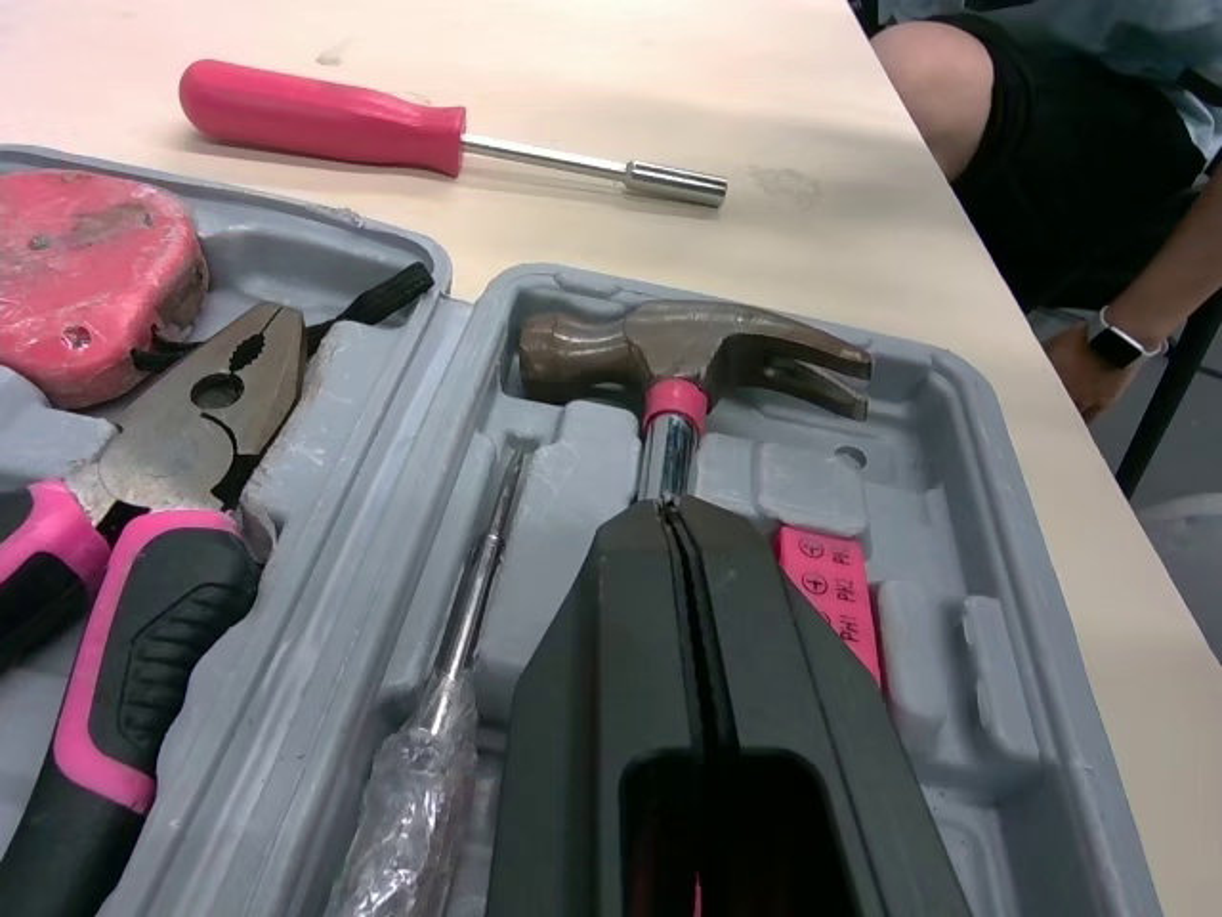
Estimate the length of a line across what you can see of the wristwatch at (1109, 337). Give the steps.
Real size ≈ 7.0 cm
Endpoints: (1089, 325), (1144, 359)
Apparent size = √((1144 − 1089)² + (359 − 325)²) = 65 px
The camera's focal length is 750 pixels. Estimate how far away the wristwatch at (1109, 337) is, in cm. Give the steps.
Distance from the camera = focal length × real size ÷ apparent size = 750 × 7.0 ÷ 65 = 80.8 cm
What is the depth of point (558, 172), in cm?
24.6
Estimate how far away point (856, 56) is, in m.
0.394
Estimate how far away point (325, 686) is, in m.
0.098
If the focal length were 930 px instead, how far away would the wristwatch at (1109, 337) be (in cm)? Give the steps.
Distance from the camera = focal length × real size ÷ apparent size = 930 × 7.0 ÷ 65 = 100.2 cm
